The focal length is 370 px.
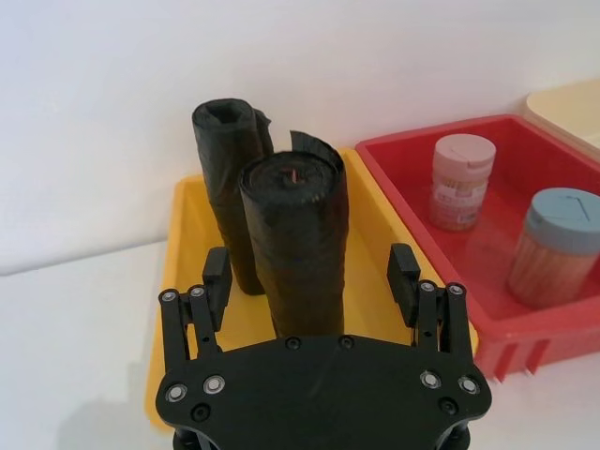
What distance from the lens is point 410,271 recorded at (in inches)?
6.25

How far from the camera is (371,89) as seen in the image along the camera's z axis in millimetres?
365

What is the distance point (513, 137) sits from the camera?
1.345 feet

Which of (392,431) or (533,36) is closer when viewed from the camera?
(392,431)

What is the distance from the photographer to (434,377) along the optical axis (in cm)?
10.6

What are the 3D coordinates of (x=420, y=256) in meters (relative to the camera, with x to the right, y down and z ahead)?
(0.085, 0.021, 0.257)

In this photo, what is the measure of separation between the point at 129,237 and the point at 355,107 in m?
0.28

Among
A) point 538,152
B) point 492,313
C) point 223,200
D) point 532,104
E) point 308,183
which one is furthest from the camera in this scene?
point 532,104

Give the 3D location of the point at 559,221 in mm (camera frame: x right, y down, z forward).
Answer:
(178, -3, 249)

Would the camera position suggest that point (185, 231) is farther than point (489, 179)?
No

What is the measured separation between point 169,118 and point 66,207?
0.462 feet

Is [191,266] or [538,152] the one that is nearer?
[191,266]

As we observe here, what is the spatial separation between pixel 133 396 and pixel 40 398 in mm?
71

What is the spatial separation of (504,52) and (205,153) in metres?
0.34

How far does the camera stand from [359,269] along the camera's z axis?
0.35 meters

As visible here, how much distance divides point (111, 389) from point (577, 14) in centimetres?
56.8

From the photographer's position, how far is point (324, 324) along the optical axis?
212mm

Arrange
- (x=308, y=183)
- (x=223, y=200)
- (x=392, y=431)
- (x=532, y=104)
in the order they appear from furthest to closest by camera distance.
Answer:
(x=532, y=104)
(x=223, y=200)
(x=308, y=183)
(x=392, y=431)

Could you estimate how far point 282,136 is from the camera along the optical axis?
1.233 feet

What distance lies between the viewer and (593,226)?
24.2cm

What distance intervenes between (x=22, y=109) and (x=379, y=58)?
313mm

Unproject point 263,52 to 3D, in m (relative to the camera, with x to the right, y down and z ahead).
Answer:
(-0.030, -0.149, 0.317)

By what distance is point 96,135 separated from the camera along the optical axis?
327 mm
